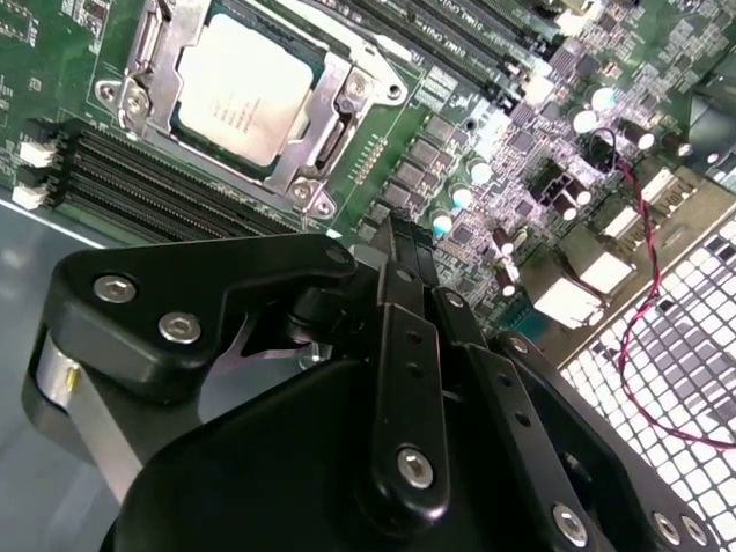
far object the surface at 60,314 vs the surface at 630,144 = surface at 630,144
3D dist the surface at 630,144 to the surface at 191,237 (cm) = 19
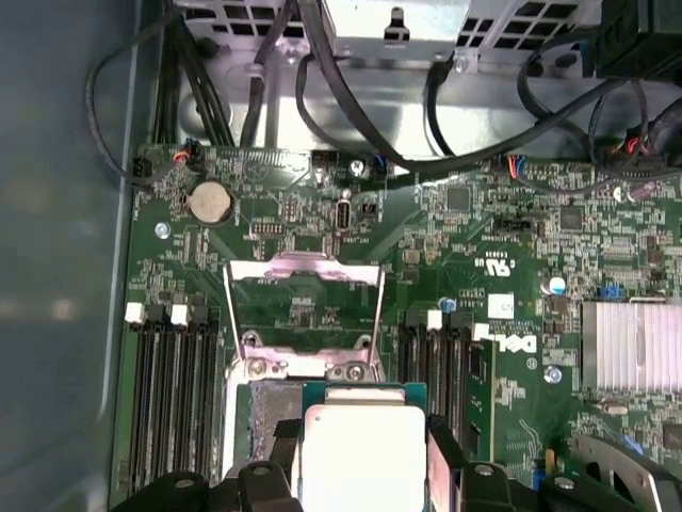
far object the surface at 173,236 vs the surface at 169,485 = surface at 173,236
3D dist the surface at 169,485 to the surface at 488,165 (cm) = 19
